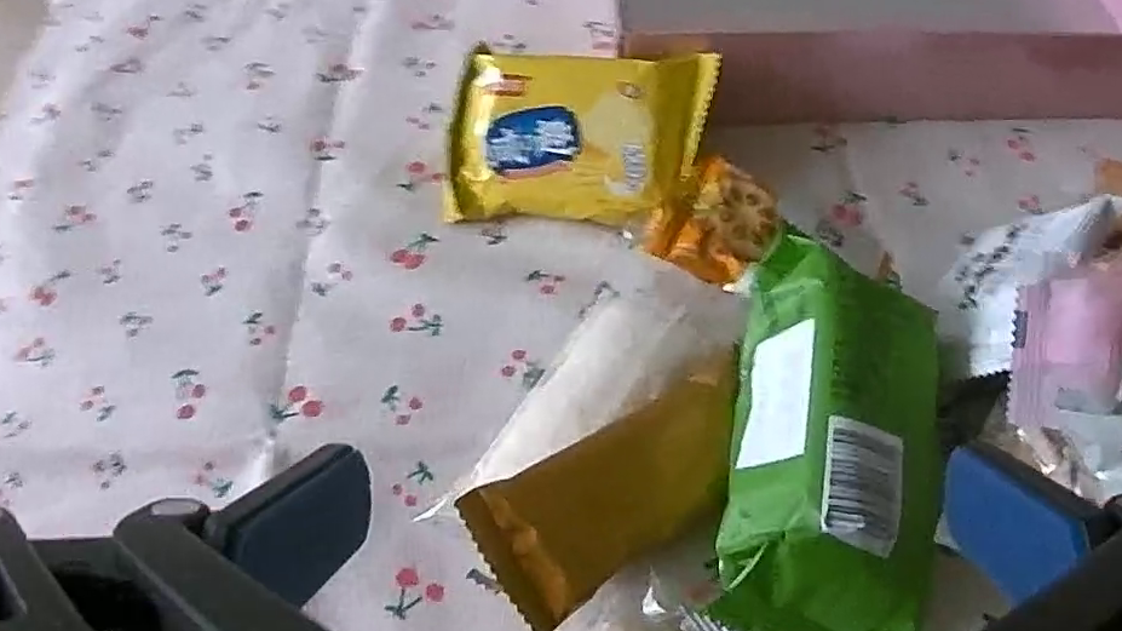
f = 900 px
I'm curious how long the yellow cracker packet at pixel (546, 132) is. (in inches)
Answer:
3.4 inches
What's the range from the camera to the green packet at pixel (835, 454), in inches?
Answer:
8.0 inches
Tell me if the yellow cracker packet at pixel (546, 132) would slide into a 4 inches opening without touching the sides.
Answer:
yes
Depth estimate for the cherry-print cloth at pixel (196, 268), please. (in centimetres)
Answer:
29.9 centimetres
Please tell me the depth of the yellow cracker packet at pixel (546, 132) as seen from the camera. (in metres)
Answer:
0.299 metres
